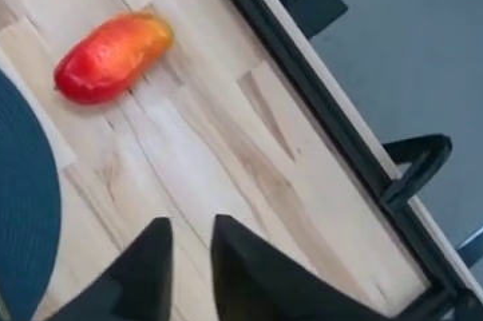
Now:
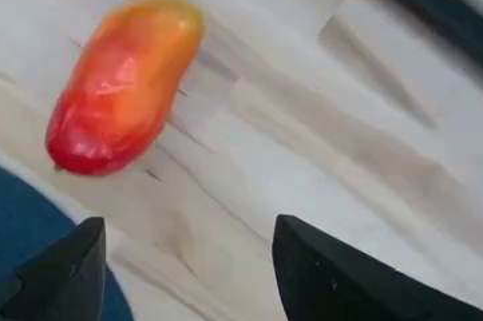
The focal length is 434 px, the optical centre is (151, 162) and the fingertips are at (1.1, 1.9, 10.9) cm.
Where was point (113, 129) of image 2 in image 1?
[100, 72]
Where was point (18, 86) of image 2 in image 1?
[45, 37]
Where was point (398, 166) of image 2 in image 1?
[265, 174]
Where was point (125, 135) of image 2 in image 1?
[106, 78]
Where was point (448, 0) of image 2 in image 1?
[314, 88]
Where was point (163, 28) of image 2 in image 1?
[150, 29]
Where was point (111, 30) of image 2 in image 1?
[117, 21]
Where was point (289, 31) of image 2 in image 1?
[222, 69]
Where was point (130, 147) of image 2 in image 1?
[106, 91]
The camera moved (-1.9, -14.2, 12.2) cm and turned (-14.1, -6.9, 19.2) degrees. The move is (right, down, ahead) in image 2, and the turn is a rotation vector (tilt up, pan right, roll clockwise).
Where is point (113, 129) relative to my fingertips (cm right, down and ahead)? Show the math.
Same point in image 1: (100, 72)
Lens distortion: small
Without the rotation = (100, 72) rotated by (14.1, 6.9, -19.2) degrees = (103, -29)
Disparity in y = -29 - 129 = -158 px
Pixels from centre = -29 - 162 = -191 px
Depth = (focal length * move down - pixels from centre * move ahead) / disparity = (434 * (-14.2) - (-191) * 12.2) / (-158) = (-6162.8 - (-2330.2)) / (-158) = -3832.6 / (-158) = 24.3 cm
Right of the camera = (x - centre x) * depth / focal length = (113 - 151) * 24.3 / 434 = -2.1 cm
Down from the camera = (y - centre y) * depth / focal length = (129 - 162) * 24.3 / 434 = -1.8 cm
Offset = (right, down, depth) - fingertips = (-2.1, -1.8, 24.3) - (1.1, 1.9, 10.9) = (-3.2, -3.7, 13.4) cm
Between the fingers? no
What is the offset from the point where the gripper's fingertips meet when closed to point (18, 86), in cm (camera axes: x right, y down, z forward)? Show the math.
Same point in image 1: (45, 37)
Lens distortion: small
Without the rotation = (45, 37) rotated by (14.1, 6.9, -19.2) degrees = (35, -44)
Disparity in y = -44 - 86 = -130 px
Pixels from centre = -44 - 162 = -206 px
Depth = (focal length * move down - pixels from centre * move ahead) / disparity = (434 * (-14.2) - (-206) * 12.2) / (-130) = (-6162.8 - (-2513.2)) / (-130) = -3649.6 / (-130) = 28.1 cm
Right of the camera = (x - centre x) * depth / focal length = (18 - 151) * 28.1 / 434 = -8.6 cm
Down from the camera = (y - centre y) * depth / focal length = (86 - 162) * 28.1 / 434 = -4.9 cm
Offset = (right, down, depth) - fingertips = (-8.6, -4.9, 28.1) - (1.1, 1.9, 10.9) = (-9.7, -6.8, 17.2) cm
Between the fingers? no
